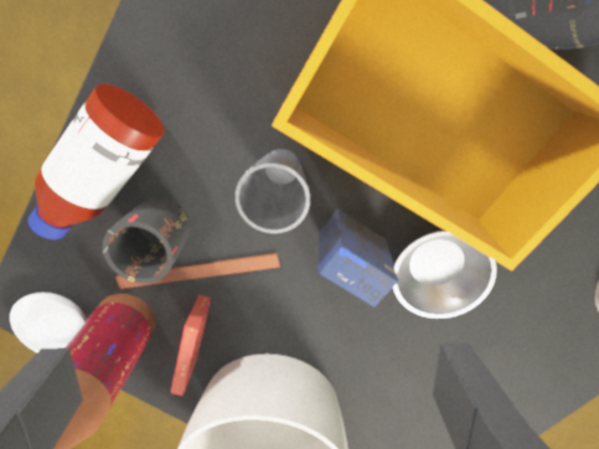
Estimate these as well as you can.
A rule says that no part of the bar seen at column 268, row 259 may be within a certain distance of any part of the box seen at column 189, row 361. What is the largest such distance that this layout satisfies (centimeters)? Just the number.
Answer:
2
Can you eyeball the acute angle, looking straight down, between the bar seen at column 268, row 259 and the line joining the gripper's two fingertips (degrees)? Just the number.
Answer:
10
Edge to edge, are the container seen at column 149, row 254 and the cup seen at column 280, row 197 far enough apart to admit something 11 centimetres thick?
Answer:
No
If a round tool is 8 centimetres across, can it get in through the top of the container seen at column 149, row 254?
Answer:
No
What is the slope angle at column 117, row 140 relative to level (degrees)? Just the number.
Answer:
20
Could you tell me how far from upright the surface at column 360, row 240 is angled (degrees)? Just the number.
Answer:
0
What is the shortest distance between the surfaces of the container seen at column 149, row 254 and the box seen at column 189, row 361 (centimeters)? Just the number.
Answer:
5
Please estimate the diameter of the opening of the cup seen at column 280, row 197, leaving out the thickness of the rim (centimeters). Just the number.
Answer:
5
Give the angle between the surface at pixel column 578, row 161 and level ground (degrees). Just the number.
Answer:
90
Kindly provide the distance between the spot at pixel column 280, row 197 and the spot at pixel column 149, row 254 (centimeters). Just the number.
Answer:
13
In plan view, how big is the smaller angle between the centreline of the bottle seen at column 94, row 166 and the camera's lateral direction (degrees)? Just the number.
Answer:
47
